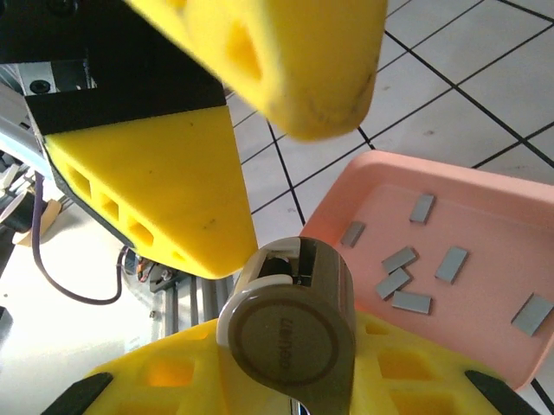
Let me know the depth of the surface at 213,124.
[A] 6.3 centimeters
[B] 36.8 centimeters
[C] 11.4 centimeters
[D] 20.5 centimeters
C
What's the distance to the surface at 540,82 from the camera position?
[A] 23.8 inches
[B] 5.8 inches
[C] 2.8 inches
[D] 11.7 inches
D
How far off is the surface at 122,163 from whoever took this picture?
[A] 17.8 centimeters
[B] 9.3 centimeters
B
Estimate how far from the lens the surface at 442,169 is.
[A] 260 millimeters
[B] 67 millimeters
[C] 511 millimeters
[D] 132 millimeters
A
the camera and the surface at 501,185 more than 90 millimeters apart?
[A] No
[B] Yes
B
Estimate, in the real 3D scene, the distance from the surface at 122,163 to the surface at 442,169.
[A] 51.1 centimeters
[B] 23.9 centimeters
B
